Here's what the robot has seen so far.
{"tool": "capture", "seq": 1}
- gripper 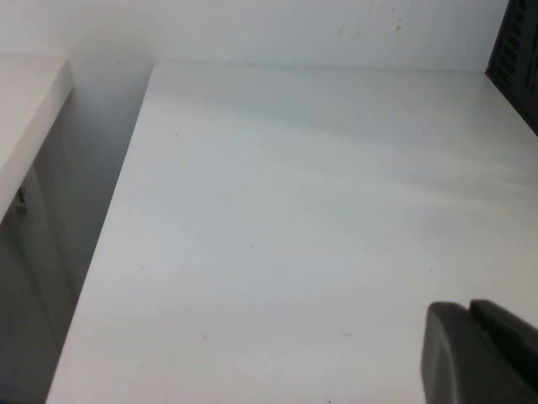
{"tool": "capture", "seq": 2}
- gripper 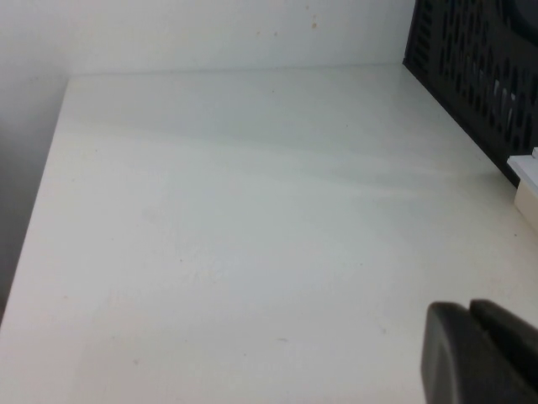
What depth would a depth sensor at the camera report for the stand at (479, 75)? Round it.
It's 18 inches away.
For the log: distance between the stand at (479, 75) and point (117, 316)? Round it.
Estimated: 15 inches.
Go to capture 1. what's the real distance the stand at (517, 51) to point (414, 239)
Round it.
It's about 12 inches.
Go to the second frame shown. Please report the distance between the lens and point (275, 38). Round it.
About 22 inches from the camera.
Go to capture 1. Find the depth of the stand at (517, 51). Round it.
About 21 inches from the camera.
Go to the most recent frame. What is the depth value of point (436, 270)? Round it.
13 inches, roughly.
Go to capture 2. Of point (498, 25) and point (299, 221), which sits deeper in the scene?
Point (498, 25).
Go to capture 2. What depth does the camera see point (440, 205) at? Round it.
Around 15 inches.
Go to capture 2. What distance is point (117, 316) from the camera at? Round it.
The camera is 12 inches from point (117, 316).
